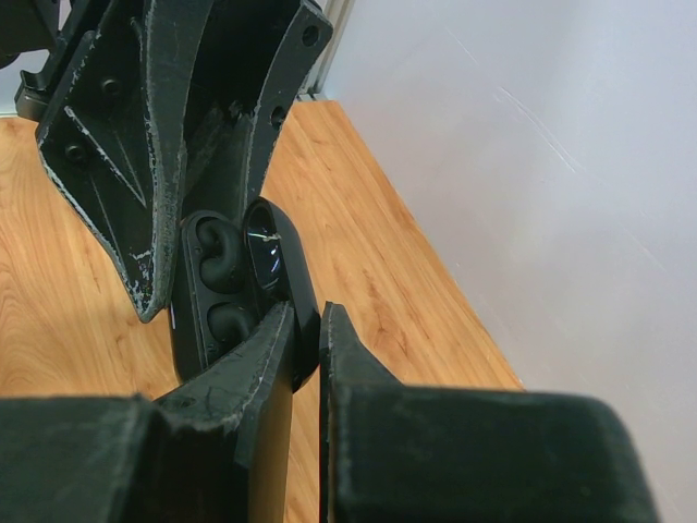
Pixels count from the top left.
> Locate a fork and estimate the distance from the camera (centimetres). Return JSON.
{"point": null, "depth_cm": null}
> Any lid in view? Return JSON.
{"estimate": true}
> In the actual world, the spot at (210, 57) is how far from the spot at (147, 138) (centimetres)? Return JSON.
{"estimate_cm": 4.6}
